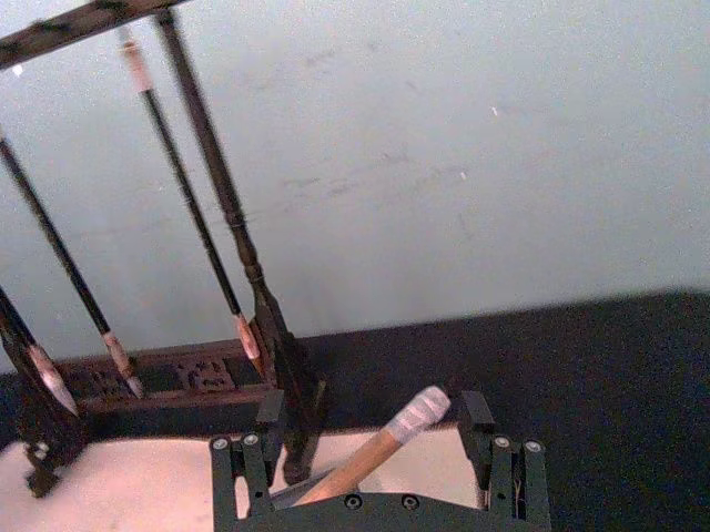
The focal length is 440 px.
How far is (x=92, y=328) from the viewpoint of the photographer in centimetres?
58.8

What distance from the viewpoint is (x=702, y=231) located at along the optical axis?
40.1 centimetres

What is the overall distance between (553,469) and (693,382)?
5.22 inches

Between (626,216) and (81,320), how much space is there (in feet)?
2.162

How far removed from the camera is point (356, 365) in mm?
452

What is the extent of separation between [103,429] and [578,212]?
0.528m

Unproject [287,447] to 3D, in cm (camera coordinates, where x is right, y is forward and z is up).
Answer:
(-4.9, 33.2, -13.8)

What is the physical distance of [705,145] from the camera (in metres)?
0.369

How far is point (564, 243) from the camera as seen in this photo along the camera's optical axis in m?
0.428

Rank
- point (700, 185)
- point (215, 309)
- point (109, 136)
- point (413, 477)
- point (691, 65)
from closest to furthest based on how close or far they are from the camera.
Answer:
1. point (413, 477)
2. point (691, 65)
3. point (700, 185)
4. point (109, 136)
5. point (215, 309)

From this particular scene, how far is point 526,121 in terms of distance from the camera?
0.384 meters

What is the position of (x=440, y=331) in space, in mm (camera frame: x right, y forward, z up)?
(94, 465, -70)

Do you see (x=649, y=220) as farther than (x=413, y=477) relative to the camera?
Yes

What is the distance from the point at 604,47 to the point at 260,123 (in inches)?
11.98

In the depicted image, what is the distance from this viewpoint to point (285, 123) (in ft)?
1.376

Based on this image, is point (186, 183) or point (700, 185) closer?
point (186, 183)

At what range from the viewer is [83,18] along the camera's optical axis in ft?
0.815

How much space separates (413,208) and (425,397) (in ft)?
0.825

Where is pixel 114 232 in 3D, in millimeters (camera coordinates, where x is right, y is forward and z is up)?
(-279, 510, 40)

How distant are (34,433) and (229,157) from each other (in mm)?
316

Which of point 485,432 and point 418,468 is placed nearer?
point 485,432

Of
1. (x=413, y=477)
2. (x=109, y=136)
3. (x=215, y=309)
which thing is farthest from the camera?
(x=215, y=309)

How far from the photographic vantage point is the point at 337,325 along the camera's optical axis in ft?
1.703
